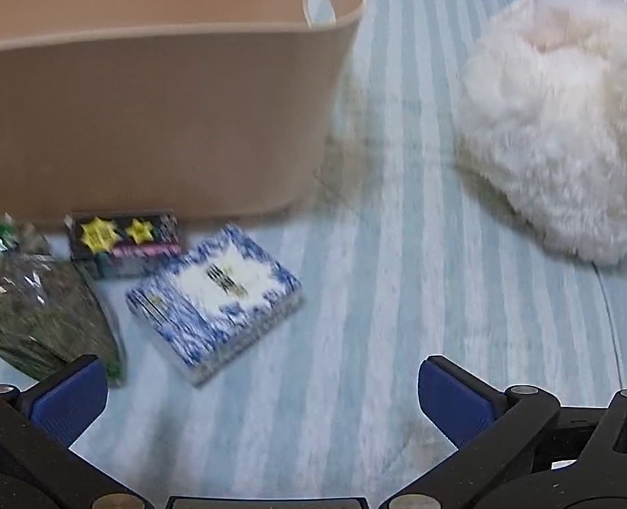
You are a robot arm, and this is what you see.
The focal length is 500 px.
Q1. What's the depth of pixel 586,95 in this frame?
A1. 25.1 cm

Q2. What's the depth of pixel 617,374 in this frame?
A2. 25.1 cm

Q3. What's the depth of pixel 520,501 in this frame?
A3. 5.8 cm

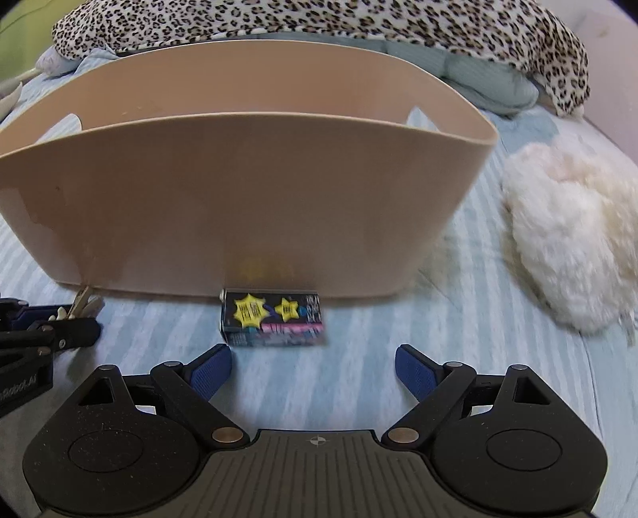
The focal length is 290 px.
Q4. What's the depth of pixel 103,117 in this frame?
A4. 20.3 cm

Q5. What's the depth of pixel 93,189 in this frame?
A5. 9.1 cm

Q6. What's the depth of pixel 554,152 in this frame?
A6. 20.4 cm

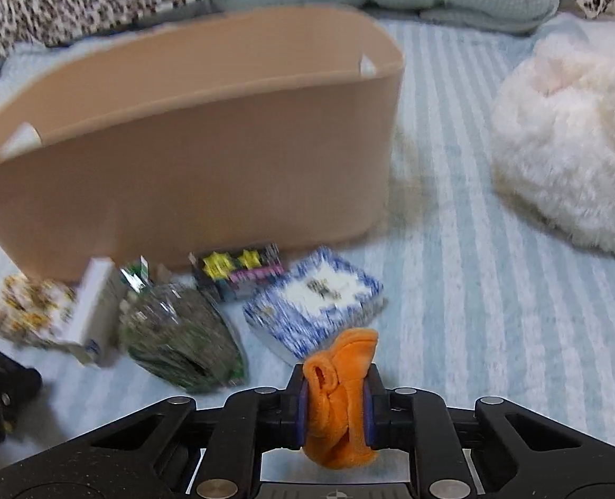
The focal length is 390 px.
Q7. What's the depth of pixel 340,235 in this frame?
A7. 24.9 cm

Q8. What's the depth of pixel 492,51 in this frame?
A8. 54.9 cm

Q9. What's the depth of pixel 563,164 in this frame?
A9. 22.0 cm

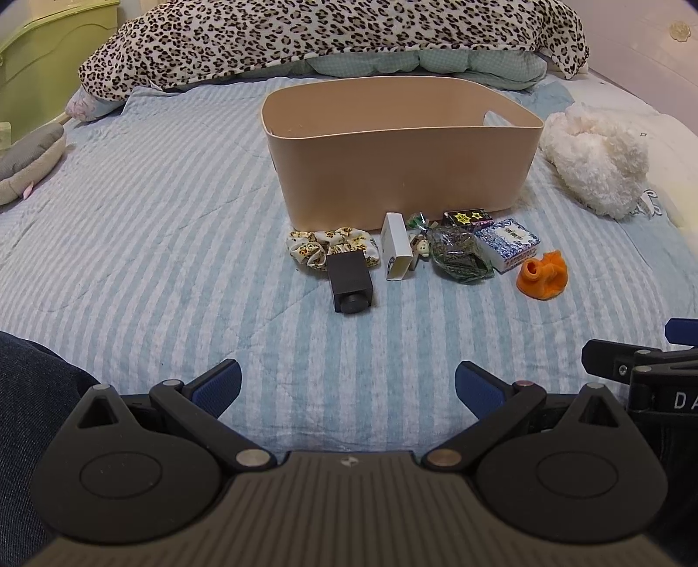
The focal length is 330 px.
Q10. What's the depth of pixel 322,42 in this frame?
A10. 66.9 cm

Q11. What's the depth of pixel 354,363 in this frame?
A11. 25.5 cm

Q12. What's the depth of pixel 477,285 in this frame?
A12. 29.5 cm

